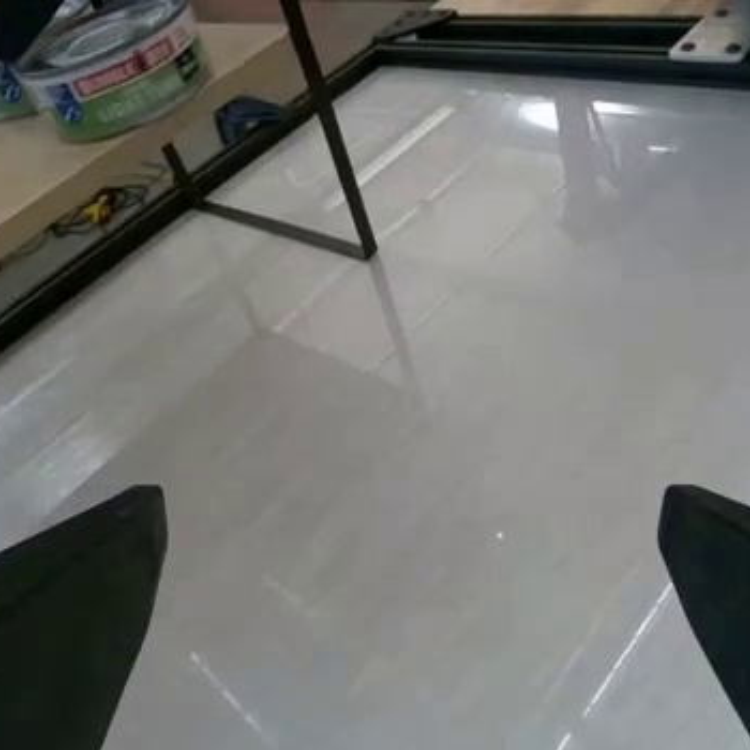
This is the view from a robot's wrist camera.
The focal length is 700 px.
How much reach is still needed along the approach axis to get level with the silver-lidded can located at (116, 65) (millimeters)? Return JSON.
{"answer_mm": 237}
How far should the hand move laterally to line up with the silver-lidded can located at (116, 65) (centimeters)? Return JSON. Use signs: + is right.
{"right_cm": -11.5}
